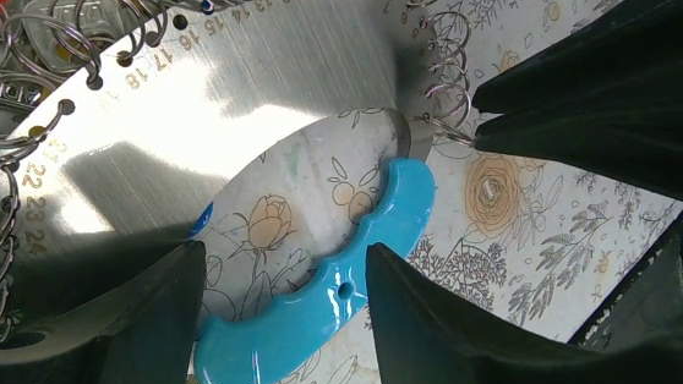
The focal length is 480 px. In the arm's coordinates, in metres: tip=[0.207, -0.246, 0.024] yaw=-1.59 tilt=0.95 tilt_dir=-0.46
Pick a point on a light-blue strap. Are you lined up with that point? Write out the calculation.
Light-blue strap: pixel (328, 301)
Going straight down, the gripper lands at: (260, 243)
Error right in the image: about 0.023 m
Error up in the image: about -0.022 m
Image right, in the arm's axes = (cos(yaw), sin(yaw)) = (cos(-1.59), sin(-1.59)) = (-0.019, -1.000)
Image up, in the arm's axes = (-sin(yaw), cos(yaw)) = (1.000, -0.019)
Move = error right * image right + error up * image up = 0.023 * (-0.019, -1.000) + (-0.022) * (1.000, -0.019) = (-0.022, -0.023) m
Target = tip + move = (0.207, -0.246) + (-0.022, -0.023) = (0.185, -0.269) m
Length of the move = sqrt((-0.022)^2 + (-0.023)^2) = 0.032 m
Lined up (within 0.02 m)? 0.032 >= 0.02, so no
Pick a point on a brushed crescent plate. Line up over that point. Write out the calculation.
Brushed crescent plate: pixel (255, 99)
Going straight down, the gripper lands at: (260, 243)
Error right in the image: about -0.008 m
Error up in the image: about 0.046 m
Image right, in the arm's axes = (cos(yaw), sin(yaw)) = (cos(-1.59), sin(-1.59)) = (-0.019, -1.000)
Image up, in the arm's axes = (-sin(yaw), cos(yaw)) = (1.000, -0.019)
Move = error right * image right + error up * image up = -0.008 * (-0.019, -1.000) + 0.046 * (1.000, -0.019) = (0.046, 0.007) m
Target = tip + move = (0.207, -0.246) + (0.046, 0.007) = (0.253, -0.239) m
Length of the move = sqrt(0.046^2 + 0.007^2) = 0.047 m
Already lined up (within 0.02 m)? 0.047 >= 0.02, so no
